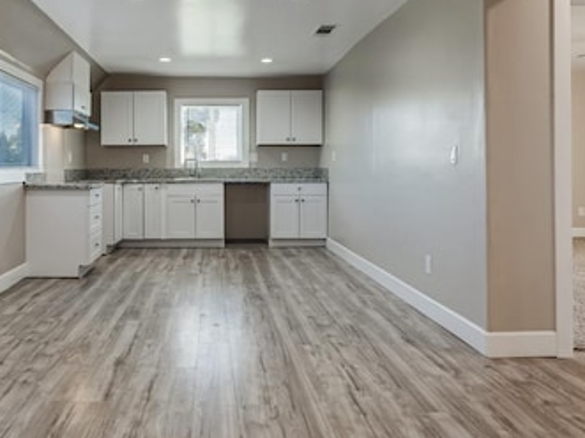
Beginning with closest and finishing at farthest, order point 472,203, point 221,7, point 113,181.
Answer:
point 472,203 → point 221,7 → point 113,181

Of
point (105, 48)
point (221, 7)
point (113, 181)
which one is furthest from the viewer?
point (113, 181)

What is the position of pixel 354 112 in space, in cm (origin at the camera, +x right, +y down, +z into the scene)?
(63, -117, 559)

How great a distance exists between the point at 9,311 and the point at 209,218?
341cm

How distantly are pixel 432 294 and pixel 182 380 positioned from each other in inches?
76.3

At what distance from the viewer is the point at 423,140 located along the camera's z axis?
150 inches

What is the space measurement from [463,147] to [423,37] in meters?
1.04

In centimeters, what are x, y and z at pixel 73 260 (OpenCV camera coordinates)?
(-204, 39, 451)

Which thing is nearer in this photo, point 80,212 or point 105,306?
point 105,306

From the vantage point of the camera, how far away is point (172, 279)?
466 centimetres

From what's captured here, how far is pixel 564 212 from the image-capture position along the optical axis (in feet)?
10.2

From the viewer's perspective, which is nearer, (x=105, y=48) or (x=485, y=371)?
(x=485, y=371)

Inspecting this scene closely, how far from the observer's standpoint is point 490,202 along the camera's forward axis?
3010 mm

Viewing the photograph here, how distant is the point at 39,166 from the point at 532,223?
4254 mm

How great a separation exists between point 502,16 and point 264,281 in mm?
2822

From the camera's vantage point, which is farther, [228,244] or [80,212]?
[228,244]

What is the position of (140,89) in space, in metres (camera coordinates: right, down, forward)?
(-2.13, -1.82, 6.72)

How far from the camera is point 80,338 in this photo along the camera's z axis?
297cm

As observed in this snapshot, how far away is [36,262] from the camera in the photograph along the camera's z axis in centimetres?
445

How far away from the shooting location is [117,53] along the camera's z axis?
17.7 ft

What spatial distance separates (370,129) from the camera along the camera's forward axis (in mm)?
5058

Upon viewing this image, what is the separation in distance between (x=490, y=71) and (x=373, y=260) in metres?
2.35

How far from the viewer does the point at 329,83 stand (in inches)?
267
